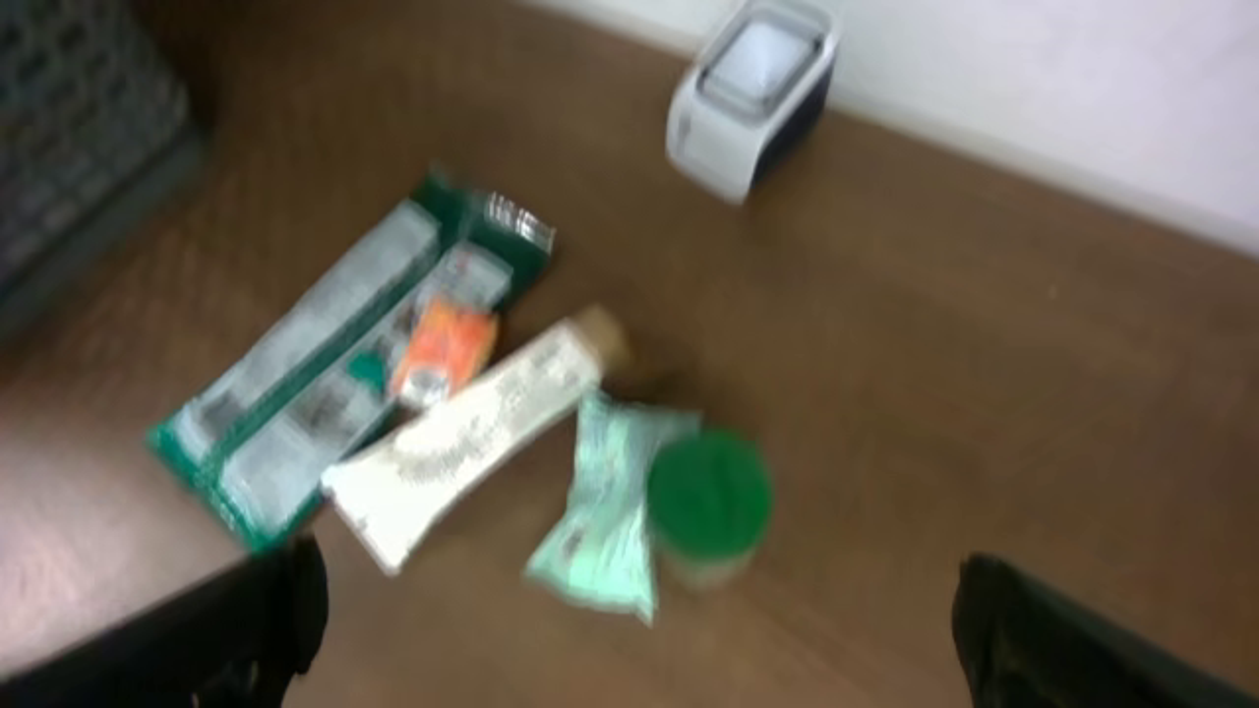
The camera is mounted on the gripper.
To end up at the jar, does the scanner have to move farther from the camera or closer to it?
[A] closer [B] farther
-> A
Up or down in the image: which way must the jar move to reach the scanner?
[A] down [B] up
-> B
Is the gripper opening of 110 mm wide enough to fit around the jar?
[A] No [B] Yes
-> B
